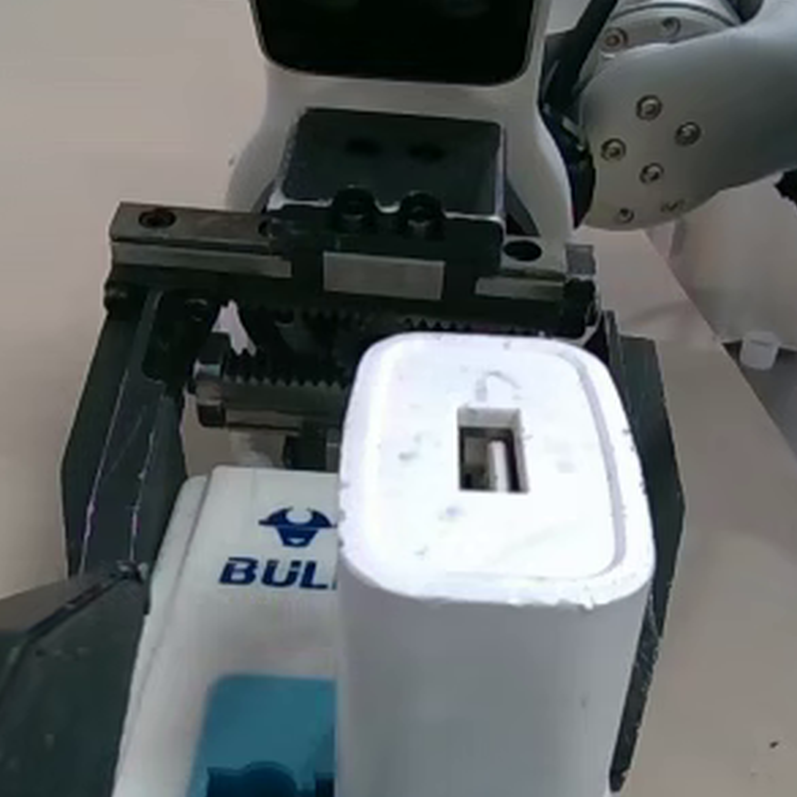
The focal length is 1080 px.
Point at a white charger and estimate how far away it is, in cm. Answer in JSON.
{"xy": [496, 518], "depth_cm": 8.4}
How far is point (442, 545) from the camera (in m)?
0.081
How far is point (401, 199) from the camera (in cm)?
16.3
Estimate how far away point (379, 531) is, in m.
0.082
